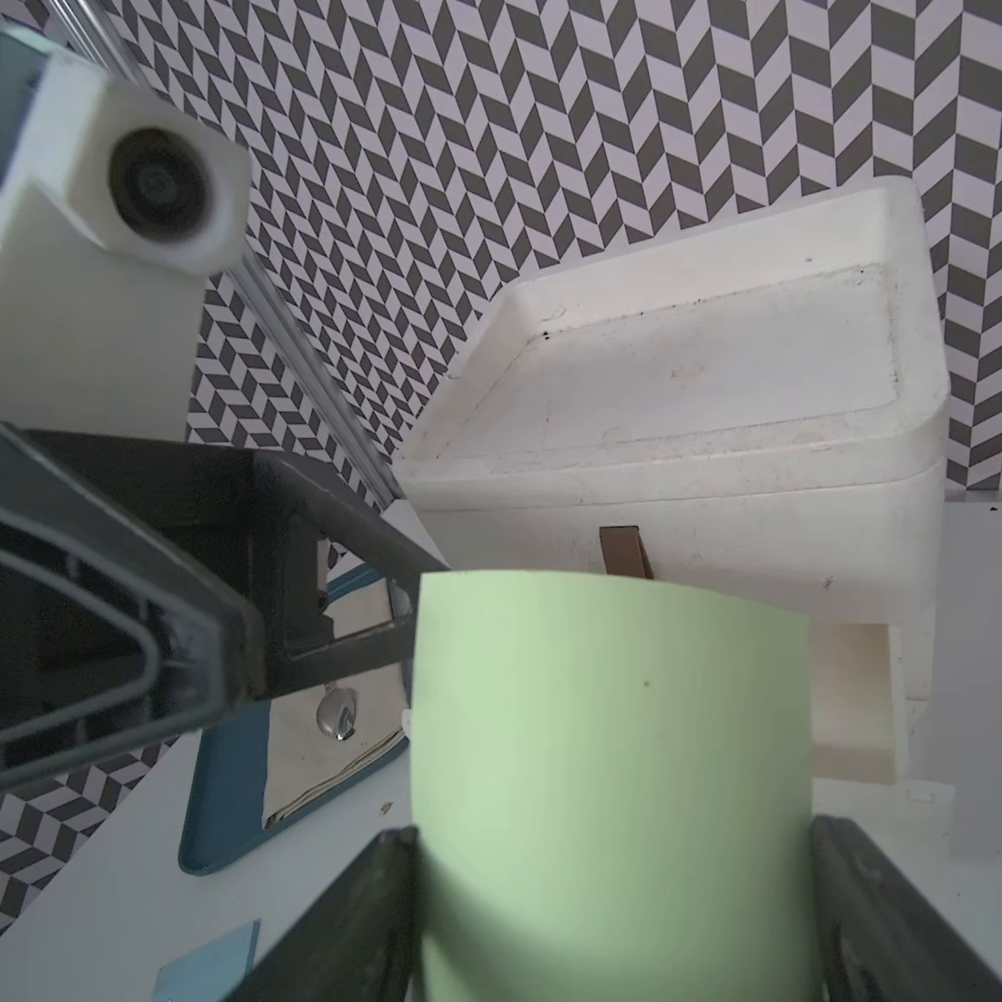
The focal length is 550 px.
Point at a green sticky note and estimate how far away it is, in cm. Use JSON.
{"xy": [612, 753], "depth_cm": 7.1}
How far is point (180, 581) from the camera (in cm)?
8.7
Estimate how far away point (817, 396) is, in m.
0.235
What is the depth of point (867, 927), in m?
0.070
